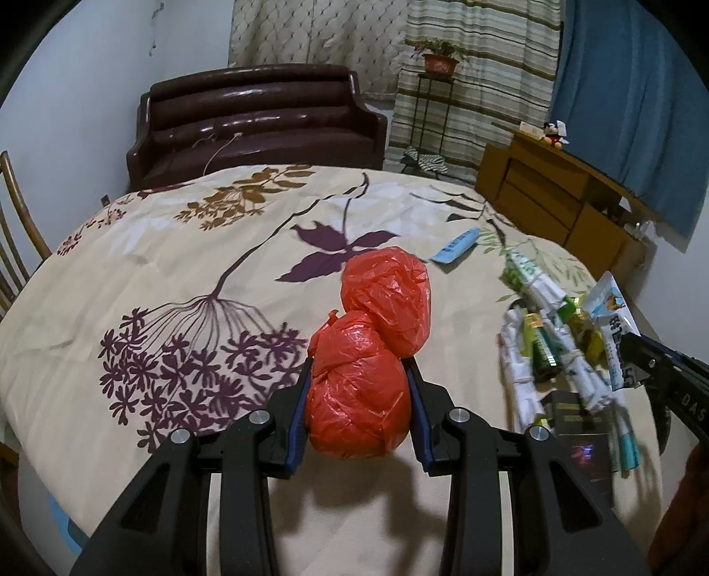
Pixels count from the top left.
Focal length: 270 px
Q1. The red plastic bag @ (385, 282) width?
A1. 4.6 centimeters

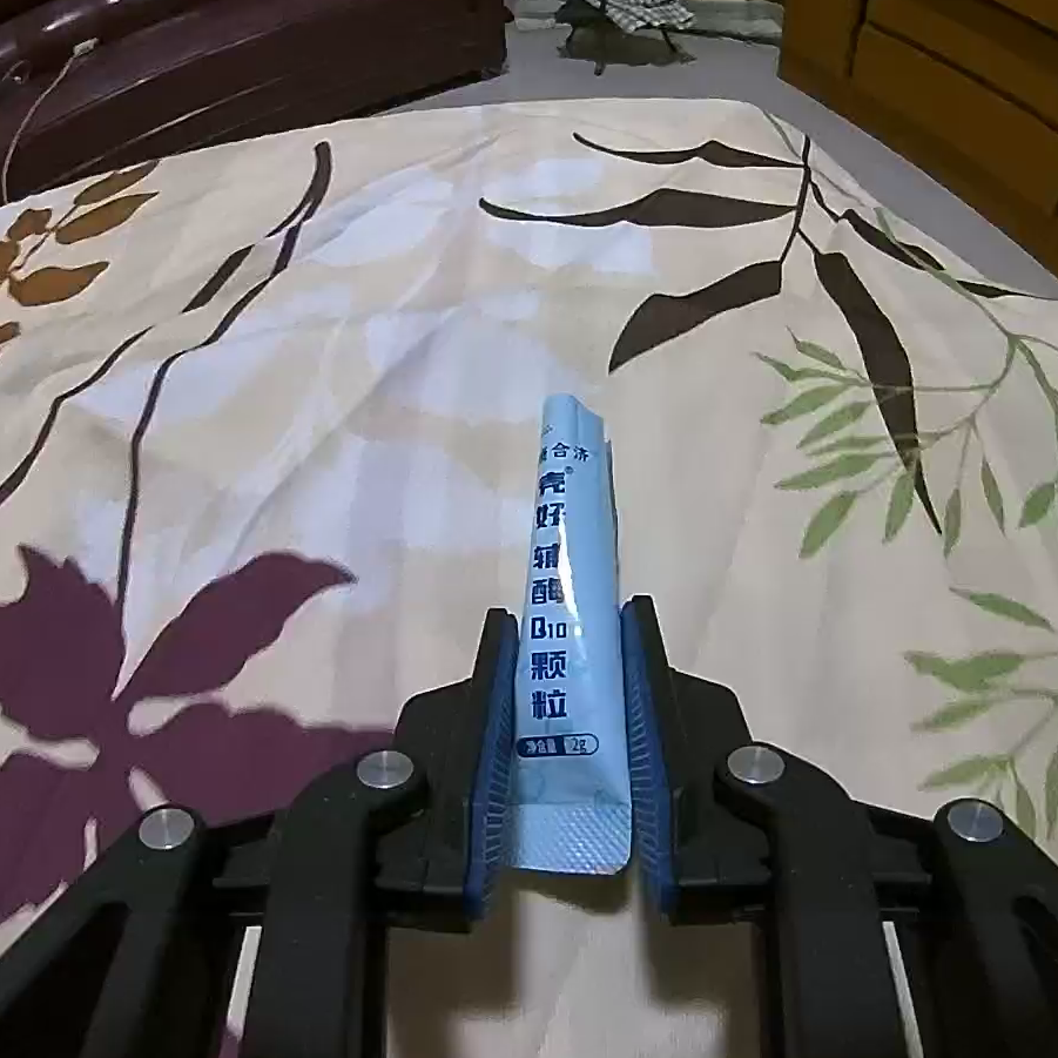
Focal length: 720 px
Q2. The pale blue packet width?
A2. 1.6 centimeters

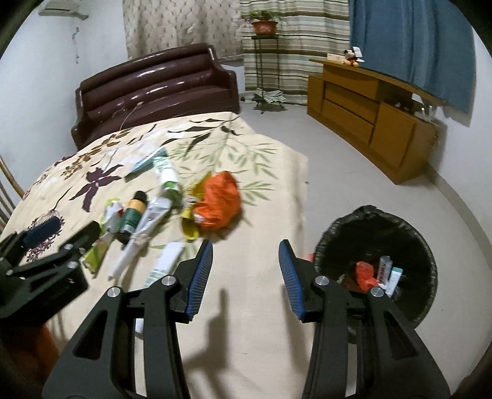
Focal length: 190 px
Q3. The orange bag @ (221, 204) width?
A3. 4.4 centimeters

